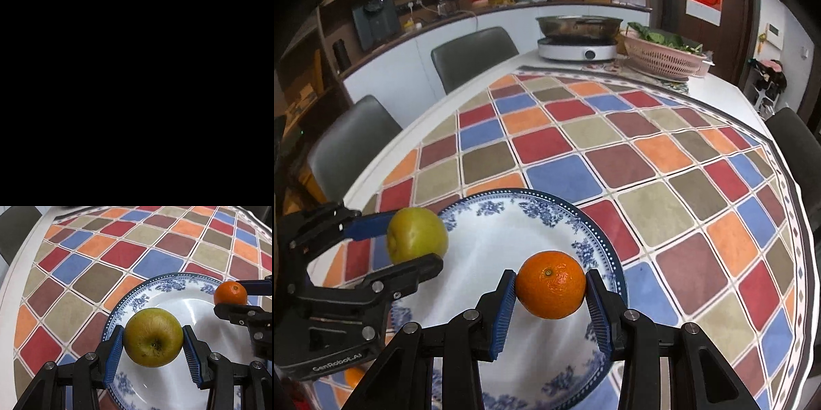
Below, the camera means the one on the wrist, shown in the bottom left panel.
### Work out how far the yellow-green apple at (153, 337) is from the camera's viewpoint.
9.4 cm.

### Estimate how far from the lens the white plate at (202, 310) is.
19.1 cm.

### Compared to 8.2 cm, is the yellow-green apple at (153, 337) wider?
No.

